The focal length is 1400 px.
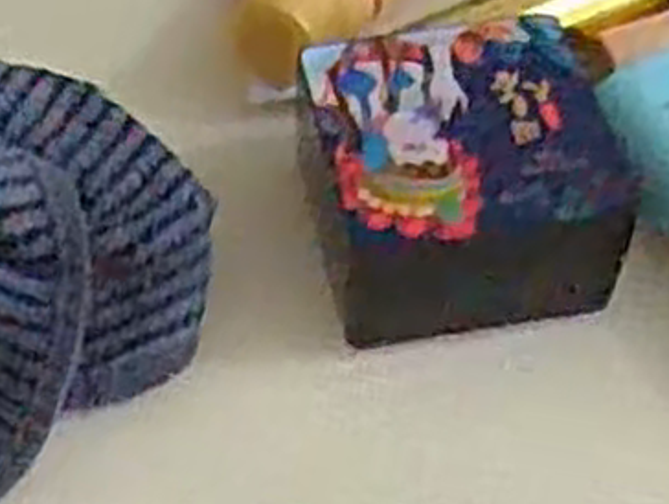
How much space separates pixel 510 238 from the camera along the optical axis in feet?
1.078

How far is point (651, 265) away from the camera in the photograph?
353 mm

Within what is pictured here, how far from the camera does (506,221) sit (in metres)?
0.328

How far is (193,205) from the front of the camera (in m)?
0.339

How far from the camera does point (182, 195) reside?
13.33 inches

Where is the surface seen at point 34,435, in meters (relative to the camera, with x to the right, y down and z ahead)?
(-0.069, 0.042, 0.319)

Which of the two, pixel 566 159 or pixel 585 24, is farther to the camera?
pixel 585 24

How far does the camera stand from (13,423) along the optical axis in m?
0.319

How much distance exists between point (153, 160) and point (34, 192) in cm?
3.4

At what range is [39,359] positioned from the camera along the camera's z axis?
0.319m

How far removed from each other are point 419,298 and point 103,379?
0.078 meters

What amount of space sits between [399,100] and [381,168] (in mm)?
23

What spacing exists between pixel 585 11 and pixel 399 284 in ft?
0.368

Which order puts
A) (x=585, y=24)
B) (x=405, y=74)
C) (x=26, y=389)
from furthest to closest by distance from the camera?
(x=585, y=24) → (x=405, y=74) → (x=26, y=389)

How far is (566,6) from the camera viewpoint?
393 millimetres

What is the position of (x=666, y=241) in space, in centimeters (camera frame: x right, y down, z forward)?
(8.1, -0.2, 35.3)

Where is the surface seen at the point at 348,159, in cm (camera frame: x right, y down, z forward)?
(0.3, -2.2, 33.4)

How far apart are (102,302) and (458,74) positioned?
105 millimetres

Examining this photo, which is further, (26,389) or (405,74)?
(405,74)

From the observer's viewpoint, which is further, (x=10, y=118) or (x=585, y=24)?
(x=585, y=24)

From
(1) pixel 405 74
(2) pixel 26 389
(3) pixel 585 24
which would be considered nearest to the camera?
(2) pixel 26 389

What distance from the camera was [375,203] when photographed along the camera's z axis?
32.5cm

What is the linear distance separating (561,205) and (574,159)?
0.042ft
